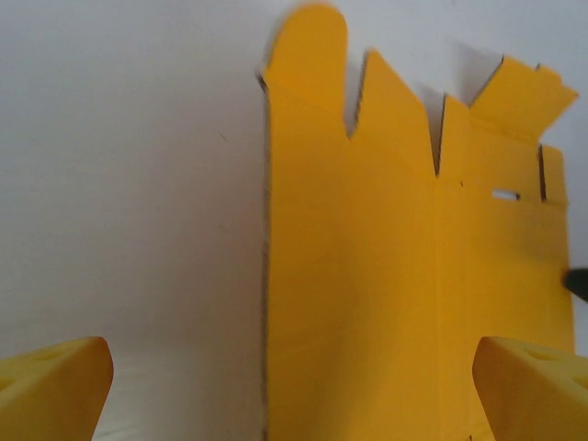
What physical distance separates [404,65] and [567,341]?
24.0 centimetres

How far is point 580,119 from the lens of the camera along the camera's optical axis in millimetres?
308

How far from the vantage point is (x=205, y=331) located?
130mm

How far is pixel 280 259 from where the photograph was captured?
14.5 cm

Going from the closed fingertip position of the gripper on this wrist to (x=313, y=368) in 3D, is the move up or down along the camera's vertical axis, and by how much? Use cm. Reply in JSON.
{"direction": "down", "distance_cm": 2.7}

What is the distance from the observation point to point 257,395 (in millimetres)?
139

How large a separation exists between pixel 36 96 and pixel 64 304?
0.063 meters

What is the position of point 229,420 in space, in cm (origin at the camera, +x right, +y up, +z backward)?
(-2.3, -7.4, -13.2)

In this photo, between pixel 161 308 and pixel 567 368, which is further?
pixel 161 308

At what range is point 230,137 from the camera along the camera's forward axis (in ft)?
0.457

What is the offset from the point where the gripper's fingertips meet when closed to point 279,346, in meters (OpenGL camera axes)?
(-0.006, -0.015, -0.049)

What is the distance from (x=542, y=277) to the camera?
25.6 cm

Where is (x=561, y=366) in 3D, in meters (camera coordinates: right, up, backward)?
(0.056, -0.030, -0.073)

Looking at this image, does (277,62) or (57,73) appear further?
(277,62)

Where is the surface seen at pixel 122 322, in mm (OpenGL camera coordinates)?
(-54, -33, -116)

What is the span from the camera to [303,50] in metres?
0.160

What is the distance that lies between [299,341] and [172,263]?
6.0 centimetres

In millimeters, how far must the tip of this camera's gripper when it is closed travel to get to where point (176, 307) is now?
53

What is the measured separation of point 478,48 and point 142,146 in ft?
0.732

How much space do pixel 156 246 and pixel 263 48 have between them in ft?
0.300

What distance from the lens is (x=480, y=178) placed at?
224mm

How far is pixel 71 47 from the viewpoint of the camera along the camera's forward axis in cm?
11.3

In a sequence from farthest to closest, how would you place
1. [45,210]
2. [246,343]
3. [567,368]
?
1. [246,343]
2. [45,210]
3. [567,368]

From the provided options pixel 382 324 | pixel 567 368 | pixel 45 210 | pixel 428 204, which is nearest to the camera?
pixel 567 368

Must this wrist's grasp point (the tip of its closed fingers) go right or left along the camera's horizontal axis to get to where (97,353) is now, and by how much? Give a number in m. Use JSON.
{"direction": "left", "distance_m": 0.049}

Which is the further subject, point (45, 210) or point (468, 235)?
point (468, 235)

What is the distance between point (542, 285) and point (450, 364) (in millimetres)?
115
